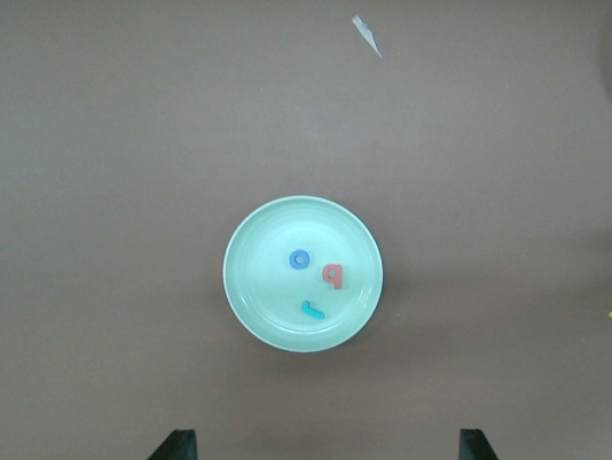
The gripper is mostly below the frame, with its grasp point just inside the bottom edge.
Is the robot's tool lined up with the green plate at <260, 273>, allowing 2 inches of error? No.
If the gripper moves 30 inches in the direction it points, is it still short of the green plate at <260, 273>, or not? No.
